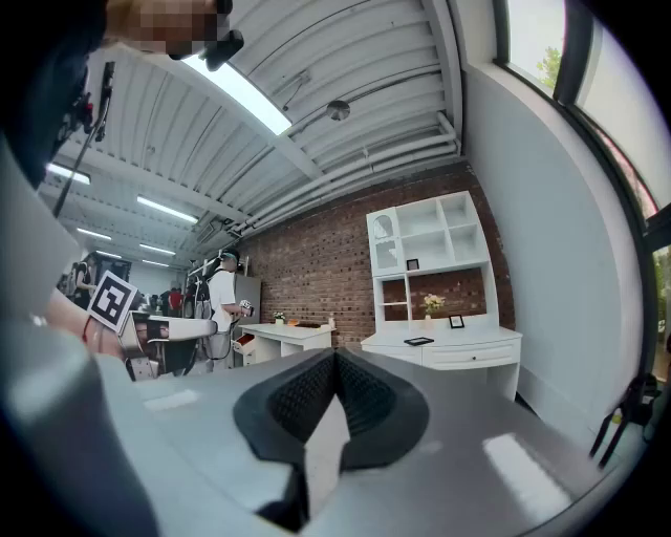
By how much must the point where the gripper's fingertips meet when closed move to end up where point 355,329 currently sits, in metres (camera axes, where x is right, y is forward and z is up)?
(0.225, 1.593, -0.619)

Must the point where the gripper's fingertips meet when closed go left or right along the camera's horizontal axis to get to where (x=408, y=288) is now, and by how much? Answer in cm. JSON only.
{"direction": "right", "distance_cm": 60.5}

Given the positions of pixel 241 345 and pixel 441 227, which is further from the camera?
pixel 241 345

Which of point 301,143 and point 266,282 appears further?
point 266,282

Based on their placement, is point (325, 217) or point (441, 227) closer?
point (441, 227)

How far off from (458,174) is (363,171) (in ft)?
3.719

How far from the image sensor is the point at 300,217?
8.177ft

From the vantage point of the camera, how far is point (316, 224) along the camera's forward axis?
228.7 cm

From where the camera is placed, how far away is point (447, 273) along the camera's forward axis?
52.70 inches

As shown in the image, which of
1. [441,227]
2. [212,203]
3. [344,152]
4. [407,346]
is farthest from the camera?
[212,203]

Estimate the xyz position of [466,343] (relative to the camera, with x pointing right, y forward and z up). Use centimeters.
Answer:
(72.5, 69.1, -41.2)

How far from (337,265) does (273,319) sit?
1.380 meters

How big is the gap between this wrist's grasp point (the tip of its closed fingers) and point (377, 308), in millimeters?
1315

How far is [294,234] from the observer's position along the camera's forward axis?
2488mm

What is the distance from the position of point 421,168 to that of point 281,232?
7.723 feet

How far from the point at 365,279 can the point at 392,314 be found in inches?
18.90

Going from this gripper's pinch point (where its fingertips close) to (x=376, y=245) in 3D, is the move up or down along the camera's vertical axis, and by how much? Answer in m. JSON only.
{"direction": "up", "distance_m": 0.276}

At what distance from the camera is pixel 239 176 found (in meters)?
2.021

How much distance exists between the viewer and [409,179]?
169.4 centimetres

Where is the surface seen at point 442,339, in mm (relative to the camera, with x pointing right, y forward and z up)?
(678, 850, -442)

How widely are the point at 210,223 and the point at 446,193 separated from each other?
4209mm

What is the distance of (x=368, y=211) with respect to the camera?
74.72 inches

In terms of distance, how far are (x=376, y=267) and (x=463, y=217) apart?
1015 millimetres

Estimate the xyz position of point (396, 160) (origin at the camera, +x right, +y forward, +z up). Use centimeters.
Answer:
(66.9, 148.9, 120.9)

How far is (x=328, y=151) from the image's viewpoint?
1.809m

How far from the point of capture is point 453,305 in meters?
1.258

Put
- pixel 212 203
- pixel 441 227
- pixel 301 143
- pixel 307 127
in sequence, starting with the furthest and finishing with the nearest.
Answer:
pixel 212 203 → pixel 301 143 → pixel 307 127 → pixel 441 227
